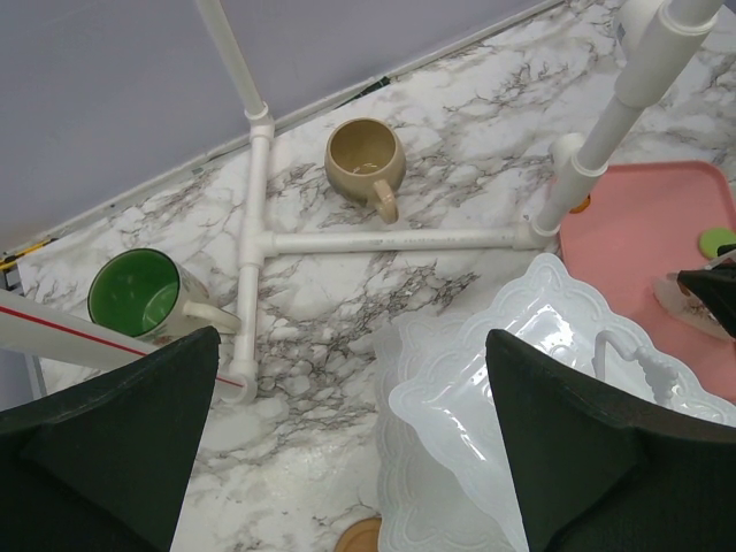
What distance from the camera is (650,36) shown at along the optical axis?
28.5 centimetres

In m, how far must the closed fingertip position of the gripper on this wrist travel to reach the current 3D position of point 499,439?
0.16

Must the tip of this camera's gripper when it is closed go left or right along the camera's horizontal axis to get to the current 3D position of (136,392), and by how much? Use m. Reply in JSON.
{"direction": "left", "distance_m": 0.045}

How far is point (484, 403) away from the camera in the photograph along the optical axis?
0.27 metres

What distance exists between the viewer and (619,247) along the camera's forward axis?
56.2 centimetres

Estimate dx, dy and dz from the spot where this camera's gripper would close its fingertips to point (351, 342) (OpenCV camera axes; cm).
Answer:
(-1.8, 5.5, 40.3)

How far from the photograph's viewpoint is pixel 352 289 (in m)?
0.57

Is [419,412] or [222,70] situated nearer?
[419,412]

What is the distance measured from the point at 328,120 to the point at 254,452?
0.47 meters

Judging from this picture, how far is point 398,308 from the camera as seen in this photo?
1.844 ft

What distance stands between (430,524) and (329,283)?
313 millimetres

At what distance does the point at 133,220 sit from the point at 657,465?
2.282ft

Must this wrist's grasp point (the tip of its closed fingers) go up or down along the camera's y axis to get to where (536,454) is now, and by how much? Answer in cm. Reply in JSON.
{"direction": "down", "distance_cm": 2.2}

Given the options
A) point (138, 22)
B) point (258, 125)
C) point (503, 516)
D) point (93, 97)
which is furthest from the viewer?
point (258, 125)

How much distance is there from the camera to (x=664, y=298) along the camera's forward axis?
53.4 cm

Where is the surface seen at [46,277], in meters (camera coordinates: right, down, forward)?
(-0.448, -0.005, 0.614)

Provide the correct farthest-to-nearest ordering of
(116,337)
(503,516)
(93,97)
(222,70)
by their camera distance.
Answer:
(222,70) → (93,97) → (116,337) → (503,516)

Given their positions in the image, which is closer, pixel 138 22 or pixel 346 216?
pixel 138 22

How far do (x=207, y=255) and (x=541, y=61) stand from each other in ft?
1.85

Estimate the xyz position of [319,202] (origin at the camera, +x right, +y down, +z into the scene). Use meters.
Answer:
(-0.072, -0.108, 0.621)

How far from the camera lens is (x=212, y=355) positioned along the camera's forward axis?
14.3 cm

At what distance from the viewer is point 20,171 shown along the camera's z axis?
0.55 metres

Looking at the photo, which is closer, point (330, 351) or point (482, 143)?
point (330, 351)

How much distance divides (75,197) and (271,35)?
354 mm

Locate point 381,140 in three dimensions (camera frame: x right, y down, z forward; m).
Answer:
(0.012, -0.177, 0.566)

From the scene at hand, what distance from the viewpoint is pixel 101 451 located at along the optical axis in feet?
0.28

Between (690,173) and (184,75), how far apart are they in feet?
2.16
